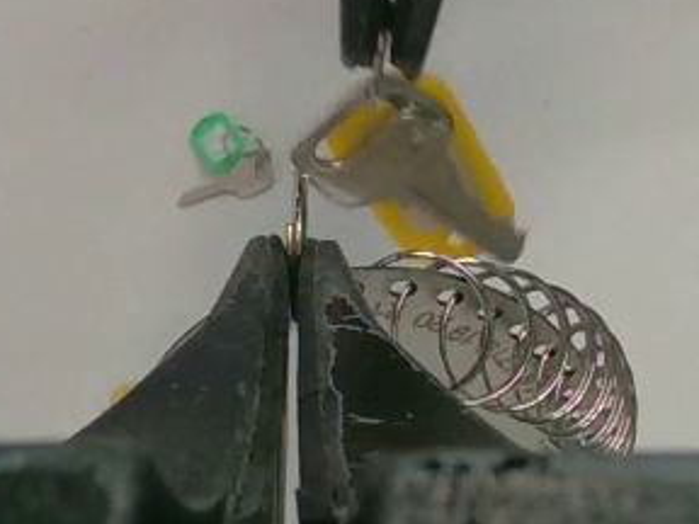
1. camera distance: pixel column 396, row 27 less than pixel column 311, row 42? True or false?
true
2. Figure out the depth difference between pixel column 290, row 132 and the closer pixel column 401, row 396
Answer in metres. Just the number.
0.412
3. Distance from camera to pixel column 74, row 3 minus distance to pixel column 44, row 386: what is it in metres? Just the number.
0.190
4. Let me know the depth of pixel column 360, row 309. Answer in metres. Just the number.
0.116
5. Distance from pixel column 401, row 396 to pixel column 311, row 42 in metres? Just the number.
0.463
